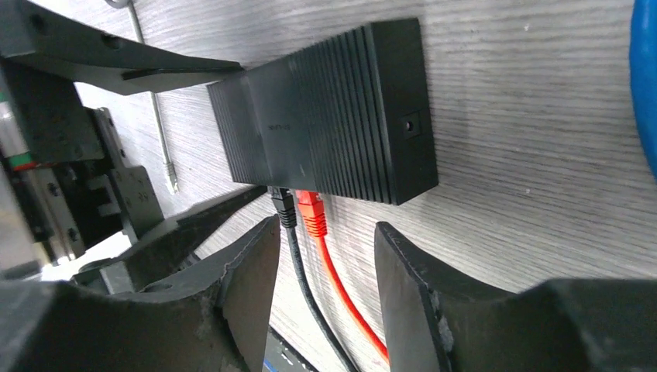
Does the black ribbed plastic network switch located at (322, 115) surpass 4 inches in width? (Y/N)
N
